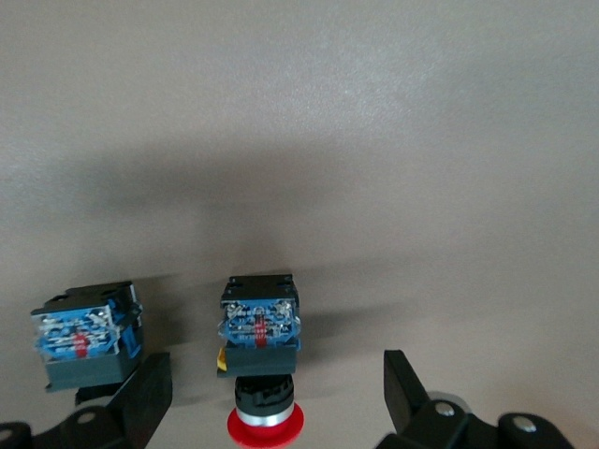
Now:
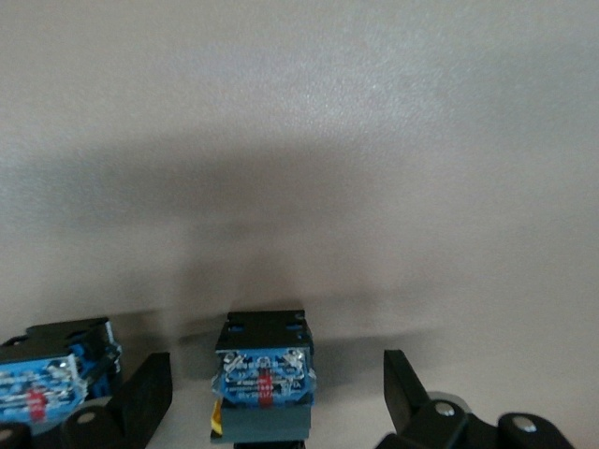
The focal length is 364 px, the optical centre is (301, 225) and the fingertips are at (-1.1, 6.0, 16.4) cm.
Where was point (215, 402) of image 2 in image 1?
[221, 347]
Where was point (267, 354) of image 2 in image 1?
[262, 304]
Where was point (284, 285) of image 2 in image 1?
[276, 255]
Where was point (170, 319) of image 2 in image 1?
[183, 282]
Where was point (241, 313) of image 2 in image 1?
[240, 277]
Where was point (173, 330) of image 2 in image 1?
[185, 291]
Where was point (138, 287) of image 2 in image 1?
[156, 256]
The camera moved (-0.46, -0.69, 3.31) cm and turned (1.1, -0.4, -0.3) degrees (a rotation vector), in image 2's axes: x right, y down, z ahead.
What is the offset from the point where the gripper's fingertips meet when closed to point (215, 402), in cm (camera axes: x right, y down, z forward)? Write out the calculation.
In image 1: (221, 347)
Lens distortion: small
Corrected for the turn = (221, 347) rotated by (-1.1, 0.4, 0.3) degrees = (222, 354)
Disparity in y = 354 - 402 = -48 px
Pixels from centre = 354 - 225 = 129 px
Depth = (focal length × move down - pixels from centre × move ahead) / disparity = (364 × (-0.69) - 129 × 3.31) / (-48) = (-251.16 - 426.99) / (-48) = -678.15 / (-48) = 14.1 cm
Right of the camera = (x - centre x) × depth / focal length = (215 - 301) × 14.1 / 364 = -3.3 cm
Down from the camera = (y - centre y) × depth / focal length = (402 - 225) × 14.1 / 364 = 6.9 cm
Offset = (right, down, depth) - fingertips = (-3.3, 6.9, 14.1) - (-1.1, 6.0, 16.4) = (-2.2, 0.9, -2.3) cm
Between the fingers? maybe
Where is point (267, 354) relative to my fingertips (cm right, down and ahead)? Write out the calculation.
In image 1: (262, 304)
Lens distortion: small
Corrected for the turn = (262, 304) rotated by (-1.1, 0.4, 0.3) degrees = (264, 311)
Disparity in y = 311 - 354 = -43 px
Pixels from centre = 311 - 225 = 86 px
Depth = (focal length × move down - pixels from centre × move ahead) / disparity = (364 × (-0.69) - 86 × 3.31) / (-43) = (-251.16 - 284.66) / (-43) = -535.82 / (-43) = 12.5 cm
Right of the camera = (x - centre x) × depth / focal length = (267 - 301) × 12.5 / 364 = -1.2 cm
Down from the camera = (y - centre y) × depth / focal length = (354 - 225) × 12.5 / 364 = 4.4 cm
Offset = (right, down, depth) - fingertips = (-1.2, 4.4, 12.5) - (-1.1, 6.0, 16.4) = (-0.1, -1.6, -3.9) cm
Between the fingers? no
